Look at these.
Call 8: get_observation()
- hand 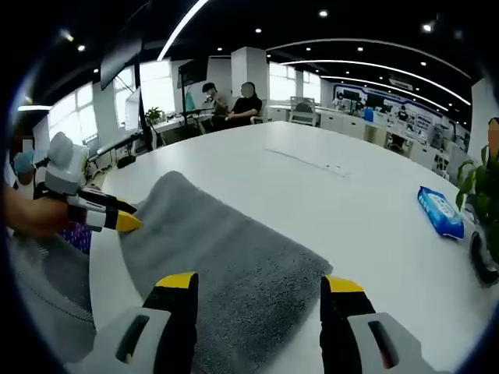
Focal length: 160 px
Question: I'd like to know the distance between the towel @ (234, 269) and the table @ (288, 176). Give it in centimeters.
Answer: 26.5 cm

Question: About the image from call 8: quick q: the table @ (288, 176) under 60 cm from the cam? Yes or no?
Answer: yes

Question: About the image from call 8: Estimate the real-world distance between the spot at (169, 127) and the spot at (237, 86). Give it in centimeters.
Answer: 242.1 cm

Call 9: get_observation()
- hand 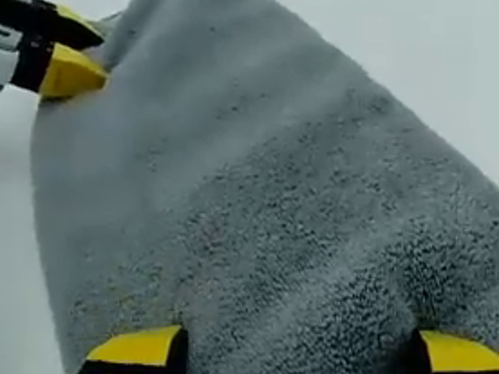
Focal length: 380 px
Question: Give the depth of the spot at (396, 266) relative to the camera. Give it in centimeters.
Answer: 10.1 cm

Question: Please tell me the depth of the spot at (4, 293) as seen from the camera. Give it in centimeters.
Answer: 15.3 cm

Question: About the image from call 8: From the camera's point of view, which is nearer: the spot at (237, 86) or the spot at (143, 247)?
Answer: the spot at (143, 247)

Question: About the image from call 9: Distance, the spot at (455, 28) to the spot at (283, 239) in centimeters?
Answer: 21.5 cm

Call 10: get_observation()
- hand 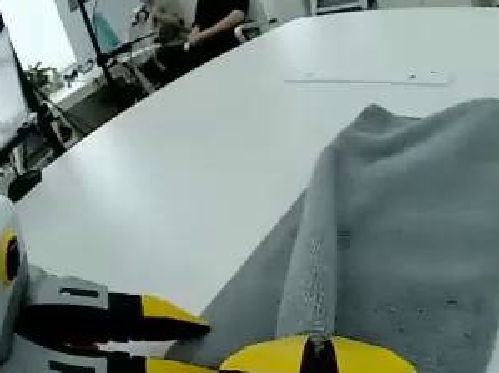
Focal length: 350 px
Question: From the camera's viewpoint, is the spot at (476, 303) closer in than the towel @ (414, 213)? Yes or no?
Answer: yes

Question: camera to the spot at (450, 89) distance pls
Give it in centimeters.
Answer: 39.4 cm

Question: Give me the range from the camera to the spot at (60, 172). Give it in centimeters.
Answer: 66.3 cm

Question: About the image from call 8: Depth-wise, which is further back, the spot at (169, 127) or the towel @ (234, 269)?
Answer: the spot at (169, 127)

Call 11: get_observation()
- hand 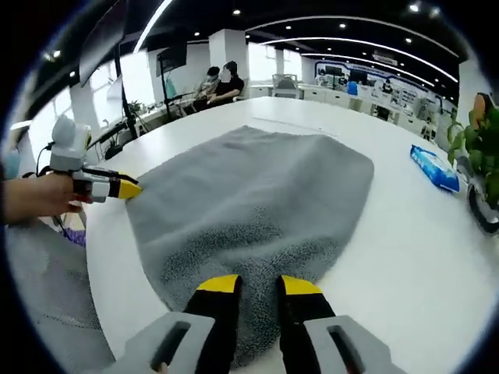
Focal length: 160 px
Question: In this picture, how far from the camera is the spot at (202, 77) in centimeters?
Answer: 307.4 cm

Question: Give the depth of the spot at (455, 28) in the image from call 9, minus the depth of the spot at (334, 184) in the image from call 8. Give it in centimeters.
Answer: -11.4 cm

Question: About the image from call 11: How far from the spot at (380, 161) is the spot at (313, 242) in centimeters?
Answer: 27.8 cm

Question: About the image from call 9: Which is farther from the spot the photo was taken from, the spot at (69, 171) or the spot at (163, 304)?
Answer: the spot at (69, 171)

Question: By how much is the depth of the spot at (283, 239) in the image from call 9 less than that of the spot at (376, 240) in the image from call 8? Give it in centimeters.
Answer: 7.8 cm

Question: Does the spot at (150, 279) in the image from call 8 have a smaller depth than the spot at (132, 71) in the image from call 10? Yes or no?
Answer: yes

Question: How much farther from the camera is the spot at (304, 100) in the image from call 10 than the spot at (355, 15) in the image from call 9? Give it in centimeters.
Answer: 26.2 cm

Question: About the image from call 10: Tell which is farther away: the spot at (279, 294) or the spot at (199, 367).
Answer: the spot at (279, 294)

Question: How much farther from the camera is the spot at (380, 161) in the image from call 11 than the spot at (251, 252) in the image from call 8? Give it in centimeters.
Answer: 8.4 cm

